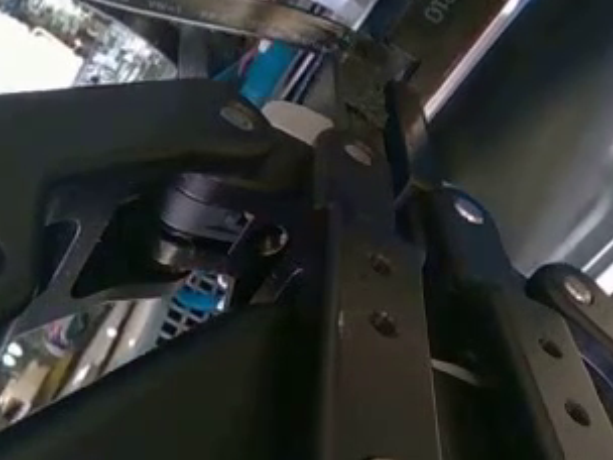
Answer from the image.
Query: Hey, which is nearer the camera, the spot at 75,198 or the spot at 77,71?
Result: The spot at 75,198
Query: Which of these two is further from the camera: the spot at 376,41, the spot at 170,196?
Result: The spot at 376,41
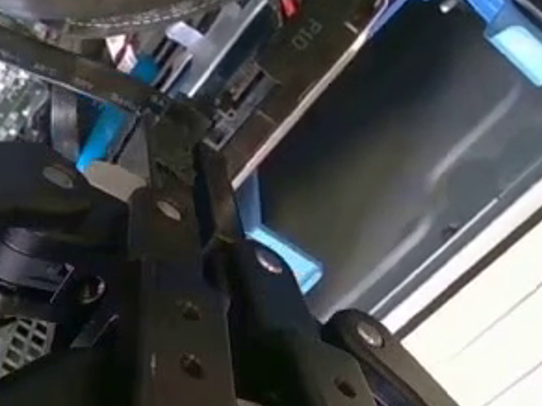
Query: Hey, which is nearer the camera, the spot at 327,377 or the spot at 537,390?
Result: The spot at 327,377
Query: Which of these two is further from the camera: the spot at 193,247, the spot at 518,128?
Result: The spot at 518,128
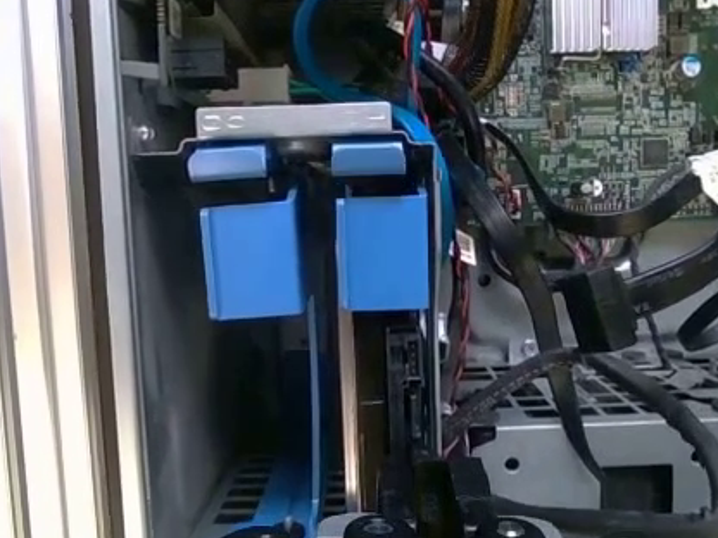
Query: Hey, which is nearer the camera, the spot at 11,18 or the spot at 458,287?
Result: The spot at 458,287
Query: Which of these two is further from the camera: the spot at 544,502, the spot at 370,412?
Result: The spot at 544,502
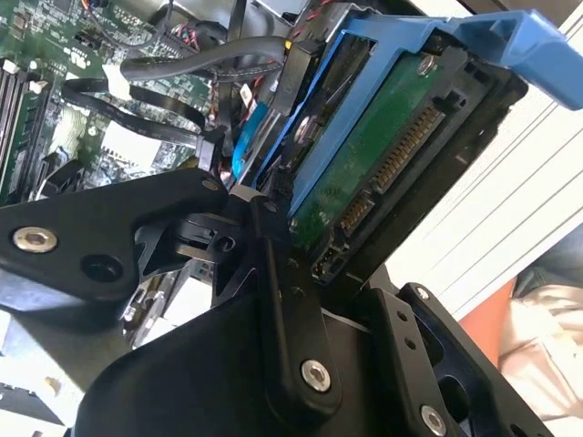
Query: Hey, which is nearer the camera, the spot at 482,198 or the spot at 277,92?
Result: The spot at 277,92
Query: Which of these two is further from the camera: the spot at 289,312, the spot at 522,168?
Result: The spot at 522,168
